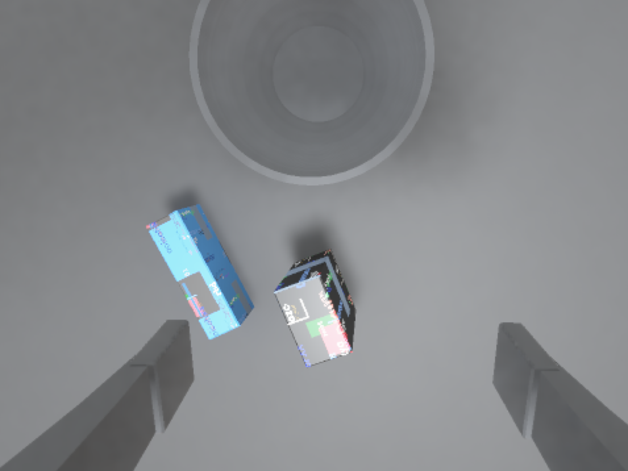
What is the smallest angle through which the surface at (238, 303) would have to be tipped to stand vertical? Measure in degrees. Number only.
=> 0
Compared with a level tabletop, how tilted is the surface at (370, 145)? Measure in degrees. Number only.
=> 54
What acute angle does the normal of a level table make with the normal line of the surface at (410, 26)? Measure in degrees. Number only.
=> 56
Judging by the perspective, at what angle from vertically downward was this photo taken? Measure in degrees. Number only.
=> 13
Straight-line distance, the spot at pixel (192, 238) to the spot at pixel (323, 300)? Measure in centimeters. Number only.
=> 8.4
